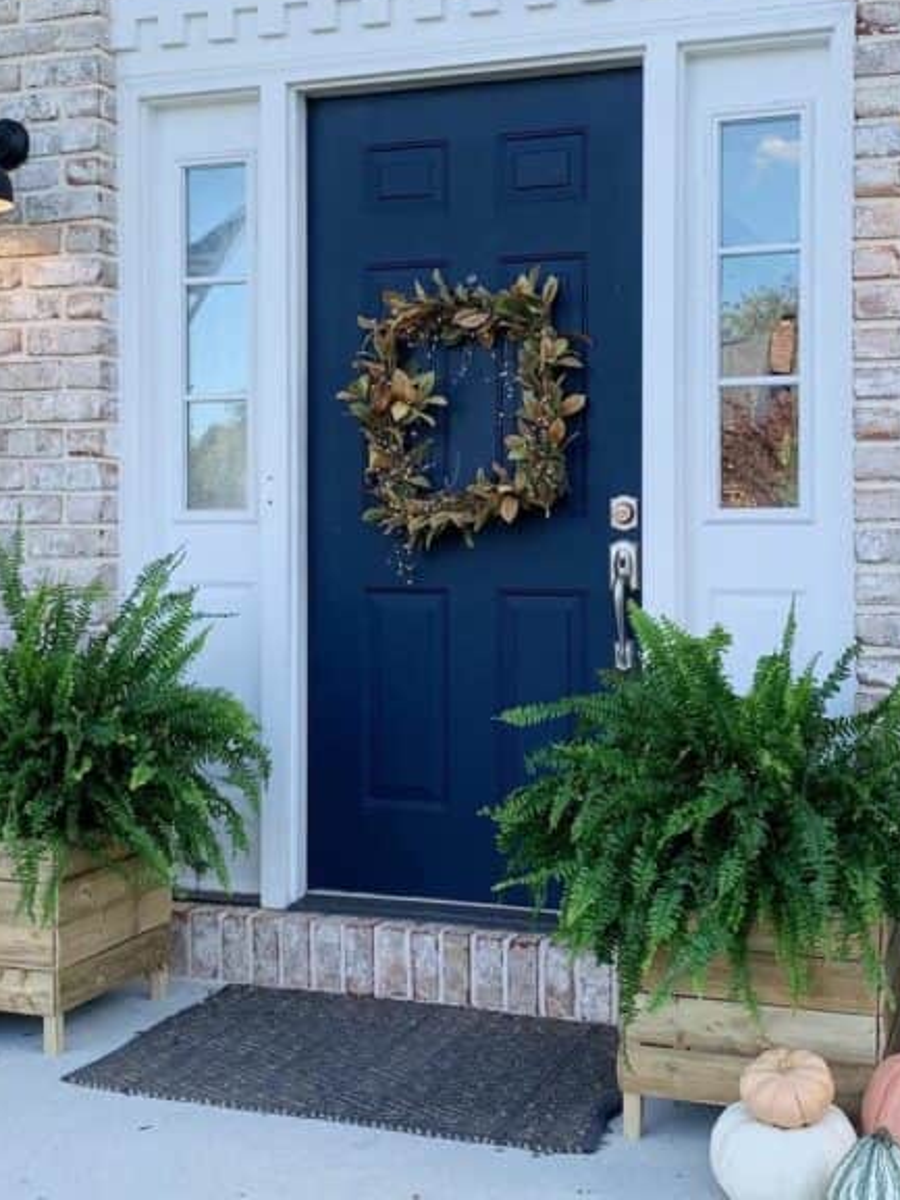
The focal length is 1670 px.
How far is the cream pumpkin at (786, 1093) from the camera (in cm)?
265.4
